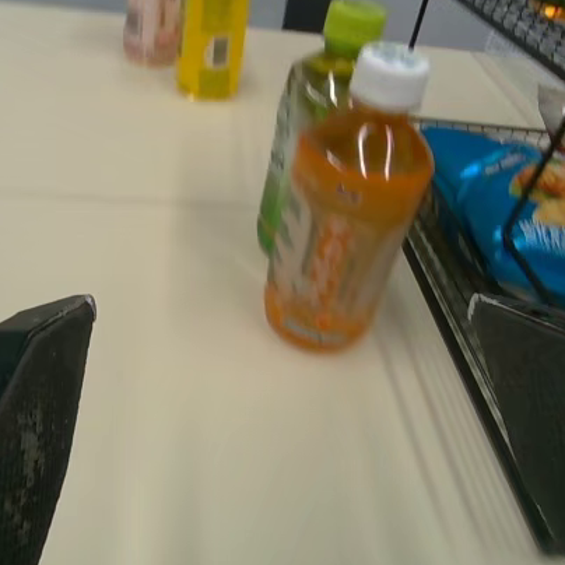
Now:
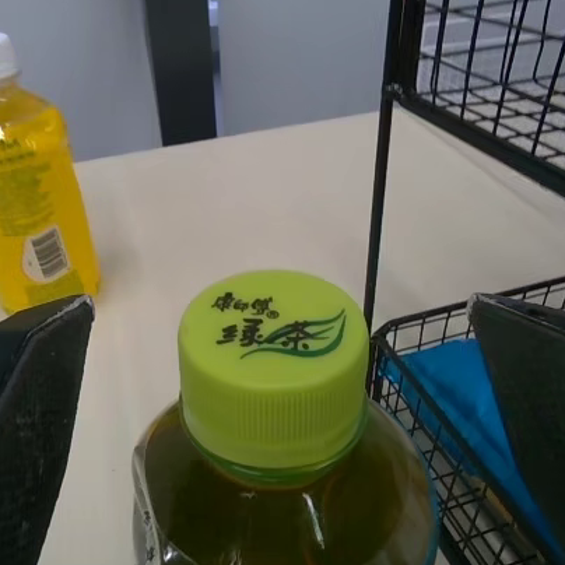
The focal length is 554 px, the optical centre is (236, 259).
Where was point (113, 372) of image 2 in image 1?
[239, 128]
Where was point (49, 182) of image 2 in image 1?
[235, 6]
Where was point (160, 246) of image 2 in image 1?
[275, 81]
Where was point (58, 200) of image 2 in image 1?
[235, 19]
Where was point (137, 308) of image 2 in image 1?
[256, 106]
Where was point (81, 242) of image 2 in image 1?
[238, 52]
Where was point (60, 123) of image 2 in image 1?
out of view
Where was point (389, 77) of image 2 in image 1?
out of view
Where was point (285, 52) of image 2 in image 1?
out of view
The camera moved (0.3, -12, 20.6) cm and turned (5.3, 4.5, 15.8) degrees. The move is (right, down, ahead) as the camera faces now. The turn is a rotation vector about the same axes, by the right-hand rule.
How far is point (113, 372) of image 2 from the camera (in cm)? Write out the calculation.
Match in image 1: (239, 128)
Lens distortion: small
Corrected for the turn = (239, 128) rotated by (-5.3, -4.5, -15.8) degrees = (168, 190)
Parallax in y = 190 − 372 = -182 px
Pixels from centre = 190 − 259 = -69 px
Depth = (focal length × move down − pixels from centre × move ahead) / parallax = (554 × (-12) − (-69) × 20.6) / (-182) = (-6648 − (-1421.4)) / (-182) = -5226.6 / (-182) = 28.7 cm
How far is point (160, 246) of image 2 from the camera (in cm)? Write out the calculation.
Match in image 1: (275, 81)
Lens distortion: small
Corrected for the turn = (275, 81) rotated by (-5.3, -4.5, -15.8) degrees = (190, 137)
Parallax in y = 137 − 246 = -109 px
Pixels from centre = 137 − 259 = -122 px
Depth = (focal length × move down − pixels from centre × move ahead) / parallax = (554 × (-12) − (-122) × 20.6) / (-109) = (-6648 − (-2513.2)) / (-109) = -4134.8 / (-109) = 37.9 cm
